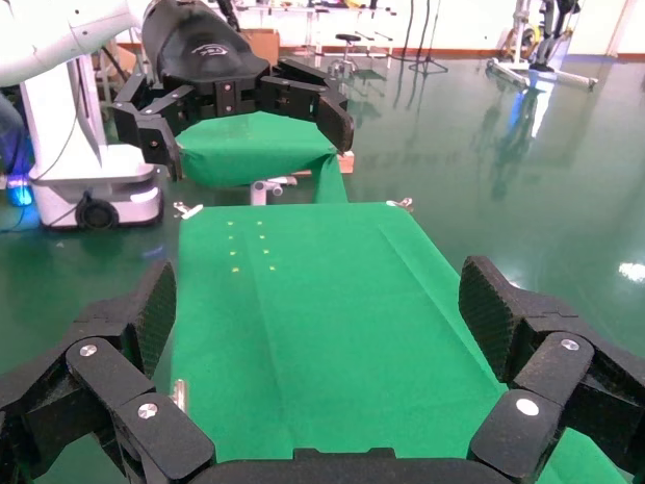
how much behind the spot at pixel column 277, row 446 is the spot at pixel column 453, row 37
About 4.41 m.
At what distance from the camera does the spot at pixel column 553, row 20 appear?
4.29 m, roughly.
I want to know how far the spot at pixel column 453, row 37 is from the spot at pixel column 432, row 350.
I'd say 5.02 m.
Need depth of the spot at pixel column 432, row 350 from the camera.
About 0.74 m.
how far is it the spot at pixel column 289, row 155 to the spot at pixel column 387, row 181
1.07 m
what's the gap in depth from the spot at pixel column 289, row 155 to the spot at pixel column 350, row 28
I'd say 3.07 m.
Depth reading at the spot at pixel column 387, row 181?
Close to 2.52 m.
